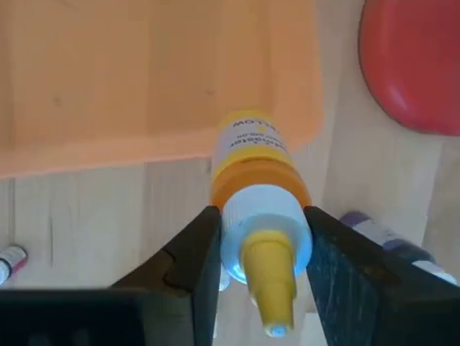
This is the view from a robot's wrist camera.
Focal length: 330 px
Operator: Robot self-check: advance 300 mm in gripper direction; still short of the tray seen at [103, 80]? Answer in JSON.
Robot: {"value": false}
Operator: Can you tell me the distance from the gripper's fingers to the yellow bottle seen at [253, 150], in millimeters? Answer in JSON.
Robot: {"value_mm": 30}
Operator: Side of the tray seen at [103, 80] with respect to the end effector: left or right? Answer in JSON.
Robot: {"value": "left"}
